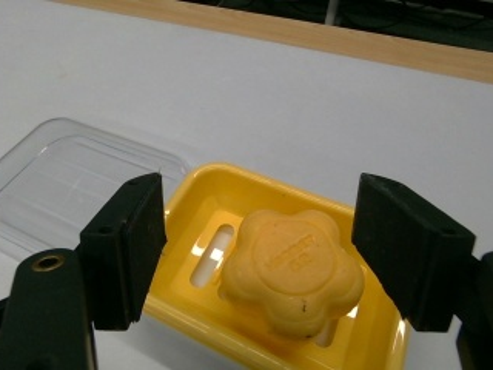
how wide would u say the flower-shaped soap is
Answer in cm. Answer: 6 cm
Pick the nearer of the yellow soap dish and the flower-shaped soap. Answer: The flower-shaped soap
